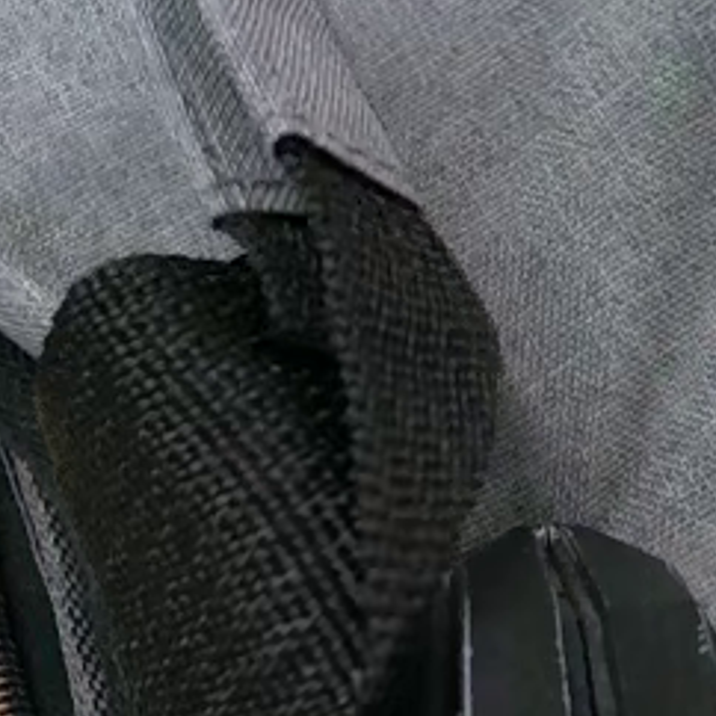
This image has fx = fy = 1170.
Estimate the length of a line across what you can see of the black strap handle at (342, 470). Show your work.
Physical size ≈ 3.2 cm
Endpoints: (78, 550), (489, 427)
Size in pixels = √((489 − 78)² + (550 − 427)²) = 429 px
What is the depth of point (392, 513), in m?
0.07
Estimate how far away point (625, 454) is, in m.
0.10
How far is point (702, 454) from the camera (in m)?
0.10
